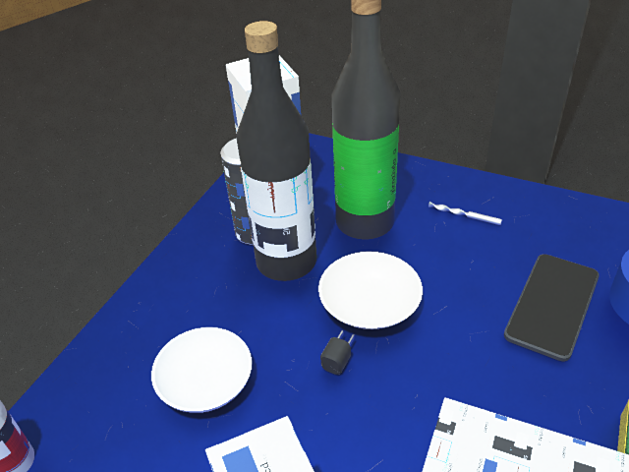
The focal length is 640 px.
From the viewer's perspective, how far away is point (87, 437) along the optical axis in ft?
2.051

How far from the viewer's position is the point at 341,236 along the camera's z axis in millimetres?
820

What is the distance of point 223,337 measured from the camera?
68.5cm

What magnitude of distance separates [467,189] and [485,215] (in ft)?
0.215

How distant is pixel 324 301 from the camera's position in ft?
2.320

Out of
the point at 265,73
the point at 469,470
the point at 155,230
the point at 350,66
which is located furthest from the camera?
the point at 155,230

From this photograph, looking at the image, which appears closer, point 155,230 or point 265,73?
point 265,73

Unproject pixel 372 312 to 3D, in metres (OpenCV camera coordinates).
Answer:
(0.065, 0.085, 0.721)

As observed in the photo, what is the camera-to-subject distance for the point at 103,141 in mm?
2317

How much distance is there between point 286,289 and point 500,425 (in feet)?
0.954

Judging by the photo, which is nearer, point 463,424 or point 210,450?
point 210,450

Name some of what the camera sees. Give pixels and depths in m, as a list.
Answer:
- charger (336, 354): 0.651 m
- phone (552, 307): 0.709 m

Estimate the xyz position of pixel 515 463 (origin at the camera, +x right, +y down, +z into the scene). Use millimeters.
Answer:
(167, 189, 542)

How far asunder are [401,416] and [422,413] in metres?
0.020

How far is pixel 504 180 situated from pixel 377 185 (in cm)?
22.5

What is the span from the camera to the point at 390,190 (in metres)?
0.776

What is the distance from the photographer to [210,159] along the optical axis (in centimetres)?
219.5

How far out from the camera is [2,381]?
155.7 centimetres
